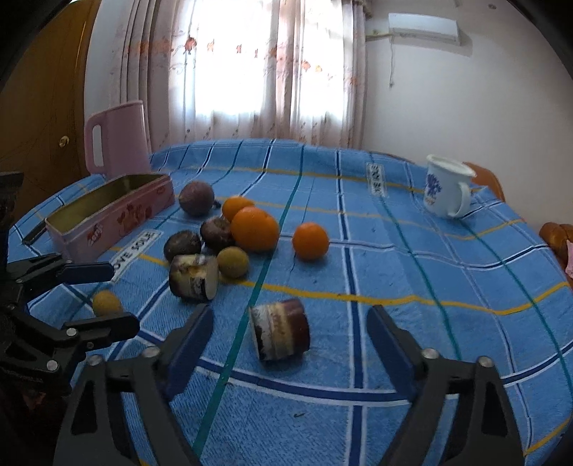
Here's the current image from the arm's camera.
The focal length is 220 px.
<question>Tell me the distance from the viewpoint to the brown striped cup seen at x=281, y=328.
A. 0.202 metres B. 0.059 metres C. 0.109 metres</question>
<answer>C</answer>
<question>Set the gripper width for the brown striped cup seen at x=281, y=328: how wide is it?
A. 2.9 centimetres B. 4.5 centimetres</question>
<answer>A</answer>
